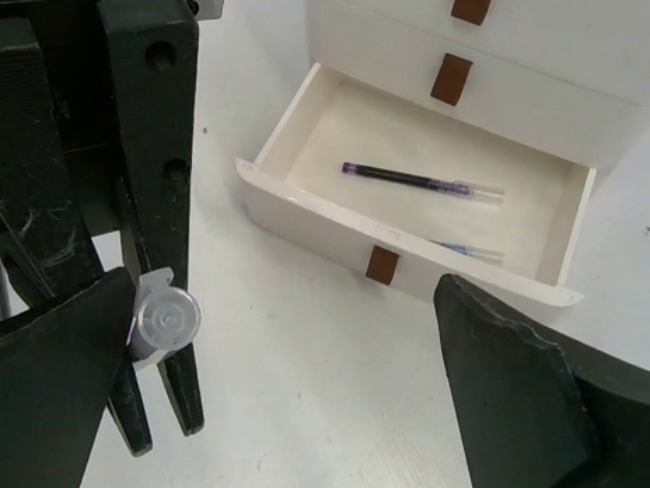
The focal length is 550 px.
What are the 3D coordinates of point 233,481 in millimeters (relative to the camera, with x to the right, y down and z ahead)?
(-66, 171, 398)

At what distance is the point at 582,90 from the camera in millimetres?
358

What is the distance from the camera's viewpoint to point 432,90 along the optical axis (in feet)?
1.339

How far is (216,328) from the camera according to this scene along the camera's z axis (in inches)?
17.54

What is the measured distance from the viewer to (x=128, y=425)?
154 mm

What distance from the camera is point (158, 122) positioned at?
137 millimetres

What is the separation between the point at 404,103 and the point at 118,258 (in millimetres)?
299

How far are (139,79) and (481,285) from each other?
1.016 feet

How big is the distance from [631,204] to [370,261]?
0.250 m

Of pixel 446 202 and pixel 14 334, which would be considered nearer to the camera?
pixel 14 334

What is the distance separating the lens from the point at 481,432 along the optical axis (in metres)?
0.118

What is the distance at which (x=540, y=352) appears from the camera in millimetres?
92

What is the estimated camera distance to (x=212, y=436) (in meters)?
0.411

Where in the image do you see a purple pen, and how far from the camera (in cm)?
[416,178], 48.7 cm

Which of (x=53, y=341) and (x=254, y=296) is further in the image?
(x=254, y=296)

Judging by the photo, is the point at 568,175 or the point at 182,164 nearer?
the point at 182,164

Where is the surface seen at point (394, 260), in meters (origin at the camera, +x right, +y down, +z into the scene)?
(0.051, 0.012, 0.409)

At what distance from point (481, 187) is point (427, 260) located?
127 mm
